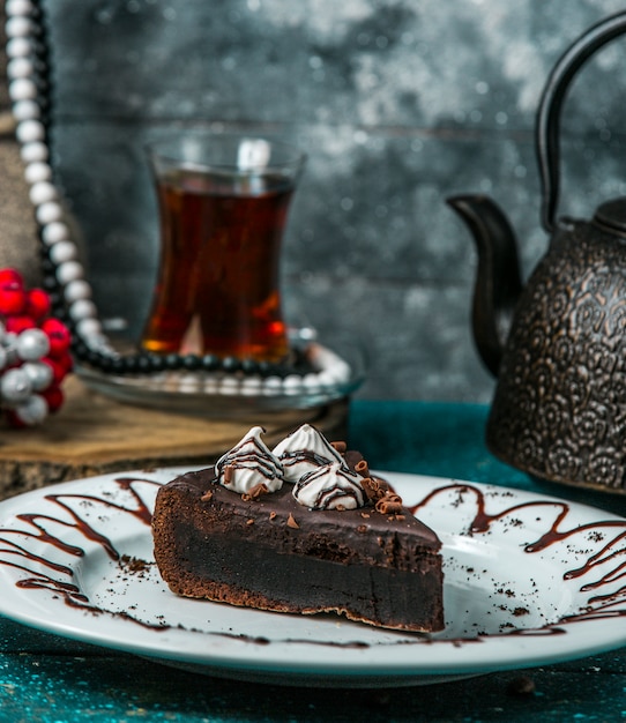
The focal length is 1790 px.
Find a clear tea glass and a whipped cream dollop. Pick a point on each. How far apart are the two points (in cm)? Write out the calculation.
Clear tea glass: pixel (220, 246), depth: about 77.6 cm
Whipped cream dollop: pixel (305, 453), depth: about 60.1 cm
Offset in the image plane: about 8.9 cm
Depth offset = 77.6 - 60.1 = 17.5 cm
Straight-line distance = sqrt(offset in the image plane^2 + depth offset^2) = sqrt(8.9^2 + 17.5^2) = 19.6 cm
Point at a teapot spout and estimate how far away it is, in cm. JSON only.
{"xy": [491, 274], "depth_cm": 73.9}
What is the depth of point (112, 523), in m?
0.615
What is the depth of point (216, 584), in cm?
59.0
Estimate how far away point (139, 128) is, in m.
0.903
